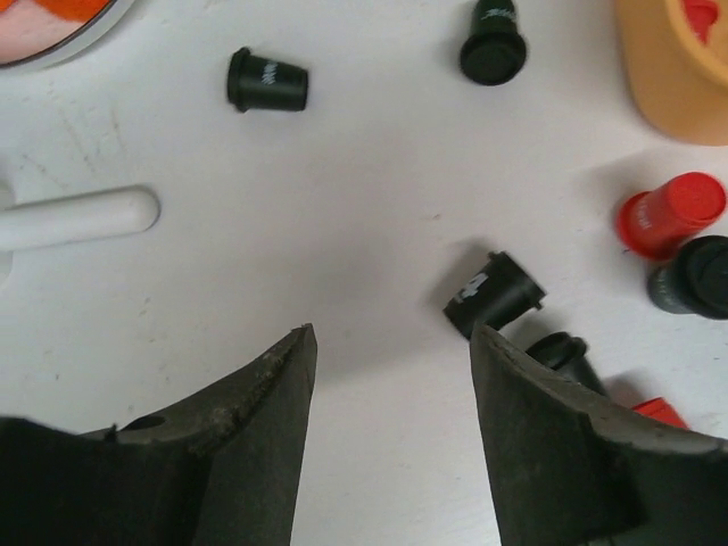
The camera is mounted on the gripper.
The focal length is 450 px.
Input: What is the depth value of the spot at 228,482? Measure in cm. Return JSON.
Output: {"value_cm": 7.3}
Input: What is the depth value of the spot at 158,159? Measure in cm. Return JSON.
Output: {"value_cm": 27.7}
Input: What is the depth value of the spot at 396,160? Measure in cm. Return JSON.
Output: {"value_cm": 25.6}
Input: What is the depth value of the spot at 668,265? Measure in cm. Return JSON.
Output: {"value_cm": 19.7}
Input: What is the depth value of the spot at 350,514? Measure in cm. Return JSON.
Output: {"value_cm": 22.1}
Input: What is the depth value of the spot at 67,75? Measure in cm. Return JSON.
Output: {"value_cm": 30.0}
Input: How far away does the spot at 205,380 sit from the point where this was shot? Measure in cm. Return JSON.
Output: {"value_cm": 24.5}
